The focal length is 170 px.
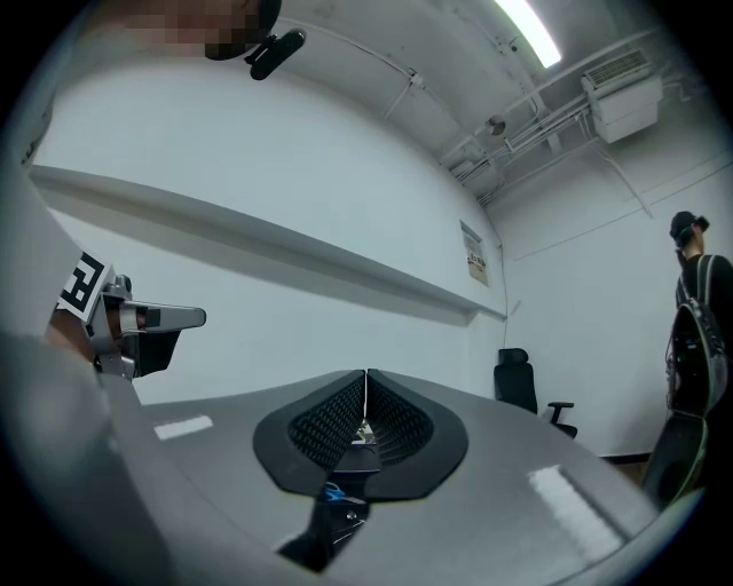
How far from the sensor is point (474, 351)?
47.36 inches

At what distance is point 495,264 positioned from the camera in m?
1.61

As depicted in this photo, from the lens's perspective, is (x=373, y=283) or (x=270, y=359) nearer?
(x=270, y=359)

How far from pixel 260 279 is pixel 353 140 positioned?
1.00 meters

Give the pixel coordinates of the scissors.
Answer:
(333, 495)

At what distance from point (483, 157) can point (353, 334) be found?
2.22 m

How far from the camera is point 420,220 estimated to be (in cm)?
101.1

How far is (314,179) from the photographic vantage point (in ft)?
2.19

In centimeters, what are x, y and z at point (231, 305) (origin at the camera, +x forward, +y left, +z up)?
(54.3, 50.2, -6.5)

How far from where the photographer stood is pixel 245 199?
0.49 m

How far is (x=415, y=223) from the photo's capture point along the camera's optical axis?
0.96m

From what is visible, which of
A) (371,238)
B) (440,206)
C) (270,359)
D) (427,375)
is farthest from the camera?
(440,206)

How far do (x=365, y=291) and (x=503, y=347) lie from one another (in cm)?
154.7

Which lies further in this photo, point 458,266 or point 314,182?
point 458,266

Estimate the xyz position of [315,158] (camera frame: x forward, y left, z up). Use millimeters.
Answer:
(701, 250, 622)

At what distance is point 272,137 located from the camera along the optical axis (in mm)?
597

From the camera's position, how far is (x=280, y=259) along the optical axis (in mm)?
684

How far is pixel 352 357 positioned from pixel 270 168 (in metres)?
0.88
